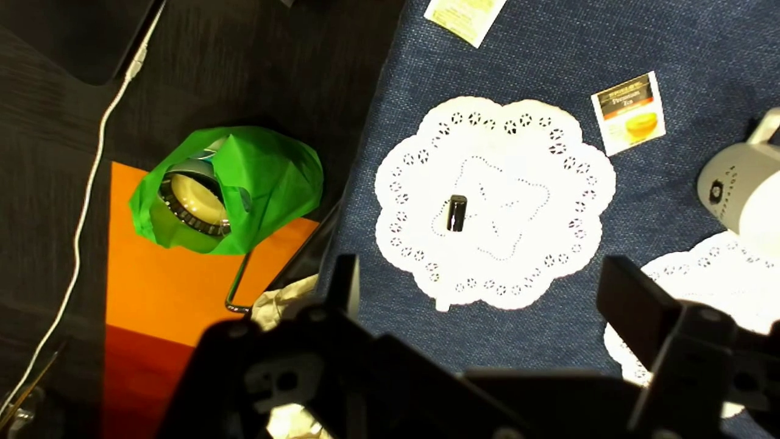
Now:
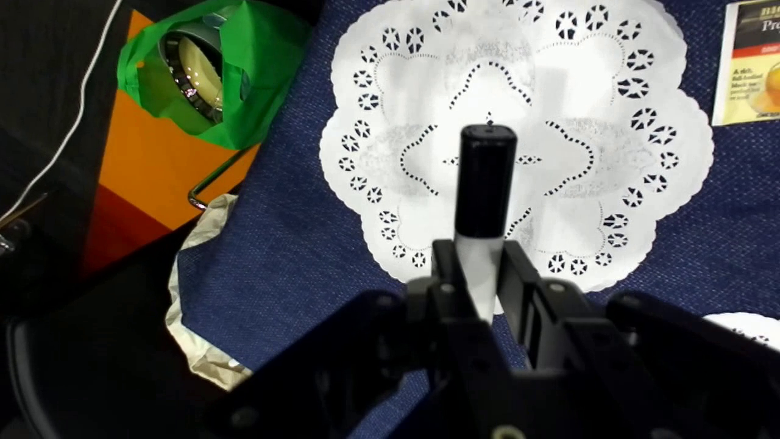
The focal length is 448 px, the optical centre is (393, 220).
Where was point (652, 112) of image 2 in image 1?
[573, 158]
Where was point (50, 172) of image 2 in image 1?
[57, 330]
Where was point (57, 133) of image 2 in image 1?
[57, 291]
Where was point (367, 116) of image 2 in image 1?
[403, 207]
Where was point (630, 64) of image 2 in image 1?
[552, 137]
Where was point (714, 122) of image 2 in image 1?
[608, 154]
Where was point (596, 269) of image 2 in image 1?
[574, 256]
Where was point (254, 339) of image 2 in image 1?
hidden
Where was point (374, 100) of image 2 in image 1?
[405, 196]
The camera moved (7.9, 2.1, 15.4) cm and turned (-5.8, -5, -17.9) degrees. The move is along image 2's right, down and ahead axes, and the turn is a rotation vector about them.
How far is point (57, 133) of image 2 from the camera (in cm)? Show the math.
Same point in image 1: (57, 291)
Lens distortion: small
Without the rotation = (57, 291) rotated by (5.8, 5, 17.9) degrees = (115, 149)
Parallax in x = 115 - 57 = 58 px
Pixels from centre = 115 - 393 = -278 px
Depth = (focal length * move right - pixels from centre * move ahead) / parallax = (448 * 7.9 - (-278) * 15.4) / 58 = (3539.2 - (-4281.2)) / 58 = 7820.4 / 58 = 134.8 cm
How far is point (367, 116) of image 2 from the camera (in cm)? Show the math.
Same point in image 1: (403, 207)
Lens distortion: small
Without the rotation = (403, 207) rotated by (5.8, 5, 17.9) degrees = (453, 172)
Parallax in x = 453 - 367 = 86 px
Pixels from centre = 453 - 393 = 60 px
Depth = (focal length * move right - pixels from centre * move ahead) / parallax = (448 * 7.9 - 60 * 15.4) / 86 = (3539.2 - 924) / 86 = 2615.2 / 86 = 30.4 cm
